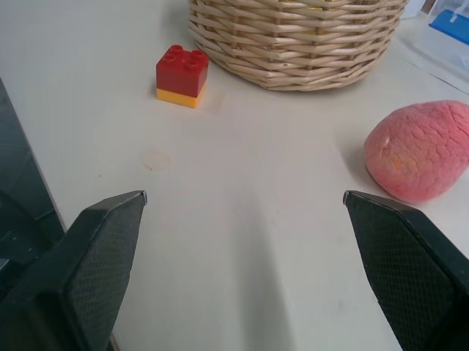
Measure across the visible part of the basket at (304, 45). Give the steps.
Physical size: about 17.1 cm
Edges: (198, 45), (388, 45)
Size in pixels = 388 - 198 = 190 px
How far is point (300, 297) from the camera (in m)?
0.142
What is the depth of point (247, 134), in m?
0.216
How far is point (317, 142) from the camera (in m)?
0.218
